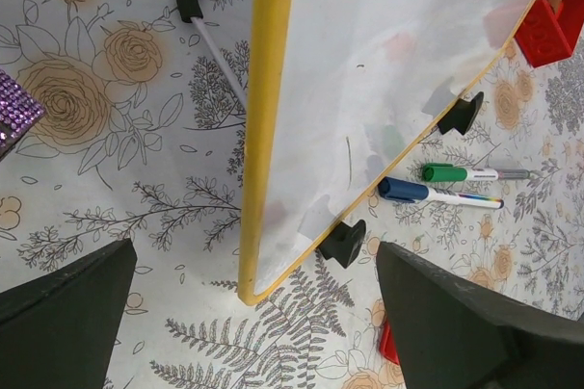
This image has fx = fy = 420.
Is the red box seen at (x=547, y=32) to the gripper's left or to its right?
right

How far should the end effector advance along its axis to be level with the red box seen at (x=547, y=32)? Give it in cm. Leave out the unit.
27.0

